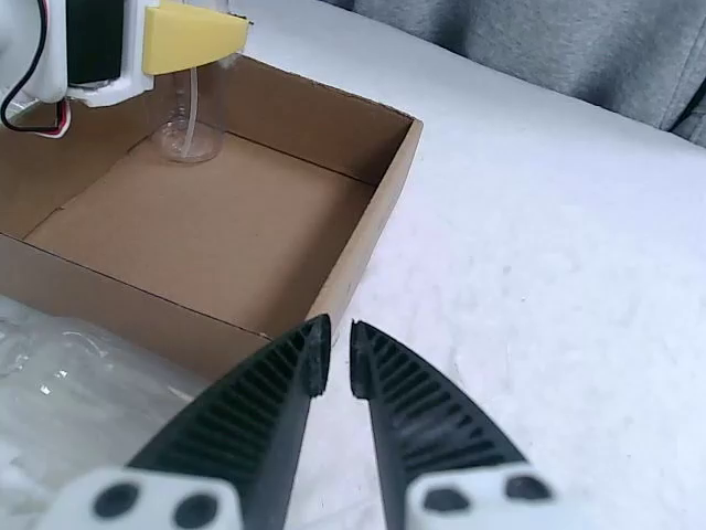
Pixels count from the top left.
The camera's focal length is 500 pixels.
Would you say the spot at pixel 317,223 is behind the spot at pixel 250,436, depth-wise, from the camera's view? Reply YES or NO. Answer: YES
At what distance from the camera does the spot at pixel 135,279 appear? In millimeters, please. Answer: 230
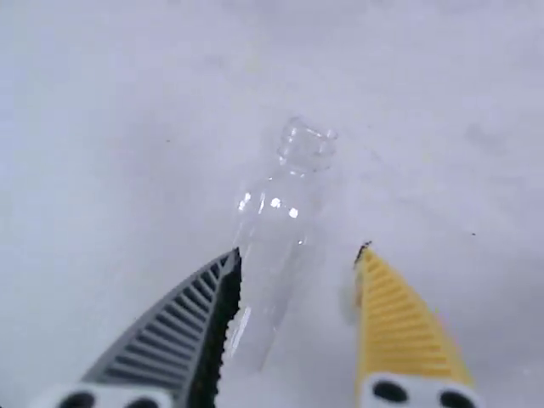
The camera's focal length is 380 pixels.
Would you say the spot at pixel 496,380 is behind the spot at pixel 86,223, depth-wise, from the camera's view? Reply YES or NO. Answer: NO
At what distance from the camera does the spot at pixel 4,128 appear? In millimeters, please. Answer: 204
